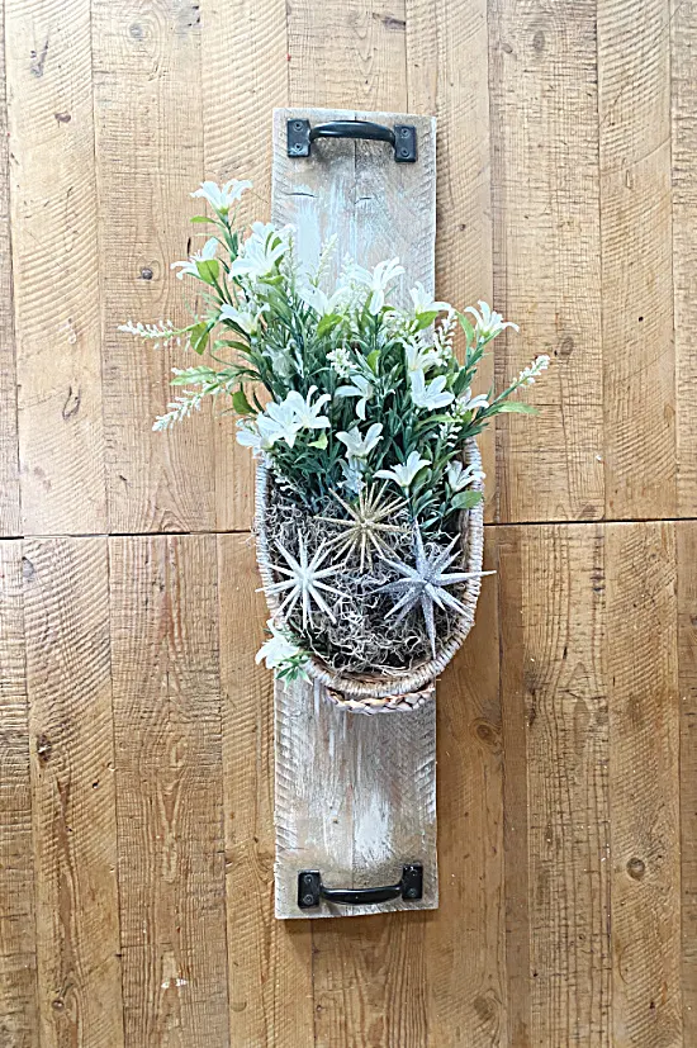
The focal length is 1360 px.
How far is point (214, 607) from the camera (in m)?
1.28
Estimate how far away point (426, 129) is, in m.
1.27
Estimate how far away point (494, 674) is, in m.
1.31
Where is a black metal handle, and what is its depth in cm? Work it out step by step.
Pixel: (351, 131)
Endpoints: (288, 133), (415, 140)
Size in pixels = √((415 - 288)² + (140 - 133)²) = 127 px
Actual size ≈ 11.7 cm
Distance = focal length · actual size / size in pixels = 1360 · 11.7 / 127 = 125.3 cm
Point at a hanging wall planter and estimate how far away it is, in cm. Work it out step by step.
Pixel: (351, 484)
Endpoints: (332, 117), (370, 909)
Size in pixels = √((370 - 332)² + (909 - 117)²) = 793 px
Actual size ≈ 66.5 cm
Distance = focal length · actual size / size in pixels = 1360 · 66.5 / 793 = 114.0 cm
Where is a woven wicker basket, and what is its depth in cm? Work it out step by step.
Pixel: (397, 681)
Endpoints: (392, 711), (468, 442)
Size in pixels = √((468 - 392)² + (711 - 442)²) = 280 px
Actual size ≈ 23.4 cm
Distance = focal length · actual size / size in pixels = 1360 · 23.4 / 280 = 113.7 cm
